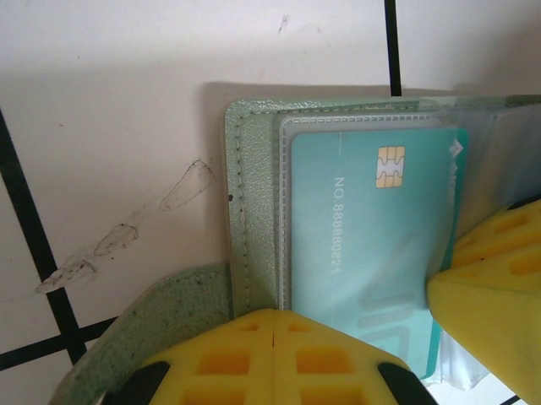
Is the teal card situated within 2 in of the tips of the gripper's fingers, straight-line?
Yep
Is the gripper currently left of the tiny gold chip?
Yep
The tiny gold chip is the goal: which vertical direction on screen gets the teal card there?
Up
